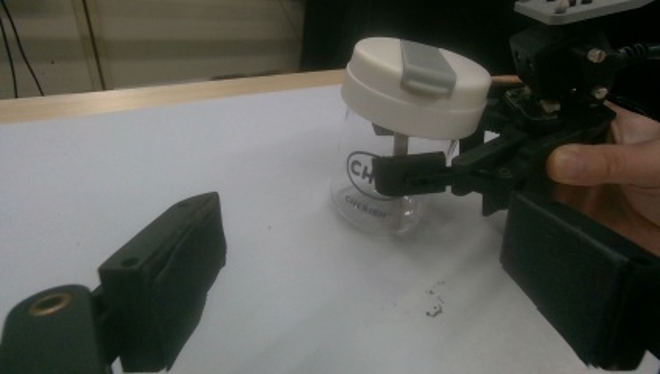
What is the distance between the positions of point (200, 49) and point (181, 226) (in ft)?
5.075

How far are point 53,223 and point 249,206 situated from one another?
0.115 m

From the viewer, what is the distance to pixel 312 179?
0.913 feet

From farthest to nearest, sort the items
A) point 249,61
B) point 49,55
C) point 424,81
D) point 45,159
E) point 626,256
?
point 249,61 → point 49,55 → point 45,159 → point 424,81 → point 626,256

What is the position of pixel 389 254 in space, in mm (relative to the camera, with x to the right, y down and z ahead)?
(40, 45, 225)

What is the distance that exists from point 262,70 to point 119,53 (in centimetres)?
62.0

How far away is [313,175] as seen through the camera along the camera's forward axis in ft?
0.933

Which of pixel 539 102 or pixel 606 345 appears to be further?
pixel 539 102

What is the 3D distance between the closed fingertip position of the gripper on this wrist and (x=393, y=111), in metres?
0.073

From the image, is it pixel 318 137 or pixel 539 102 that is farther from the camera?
pixel 318 137

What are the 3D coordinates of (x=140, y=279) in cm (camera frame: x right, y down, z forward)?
(-3.3, 1.6, 5.9)

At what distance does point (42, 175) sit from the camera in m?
0.229

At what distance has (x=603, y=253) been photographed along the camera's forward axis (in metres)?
0.066

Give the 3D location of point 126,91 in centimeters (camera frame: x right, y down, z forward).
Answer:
(-23.9, -11.3, 39.4)

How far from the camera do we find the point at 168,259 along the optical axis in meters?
0.067

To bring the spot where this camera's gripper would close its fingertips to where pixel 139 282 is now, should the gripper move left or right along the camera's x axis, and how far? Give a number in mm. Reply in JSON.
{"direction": "left", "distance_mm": 43}

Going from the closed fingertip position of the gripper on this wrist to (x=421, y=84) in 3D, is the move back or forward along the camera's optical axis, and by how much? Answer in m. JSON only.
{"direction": "forward", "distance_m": 0.043}

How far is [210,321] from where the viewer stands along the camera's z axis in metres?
0.166

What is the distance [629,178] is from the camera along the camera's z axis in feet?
0.533

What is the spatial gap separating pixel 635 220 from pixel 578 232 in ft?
0.555

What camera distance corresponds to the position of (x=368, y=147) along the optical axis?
0.192 metres

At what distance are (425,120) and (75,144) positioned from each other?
264 millimetres

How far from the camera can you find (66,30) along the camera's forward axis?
1087 mm

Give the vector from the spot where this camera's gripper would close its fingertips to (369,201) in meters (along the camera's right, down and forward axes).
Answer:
(0.015, 0.002, 0.097)

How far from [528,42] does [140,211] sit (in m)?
0.247

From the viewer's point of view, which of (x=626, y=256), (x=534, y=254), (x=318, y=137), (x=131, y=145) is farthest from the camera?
(x=318, y=137)

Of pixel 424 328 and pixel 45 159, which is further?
pixel 45 159
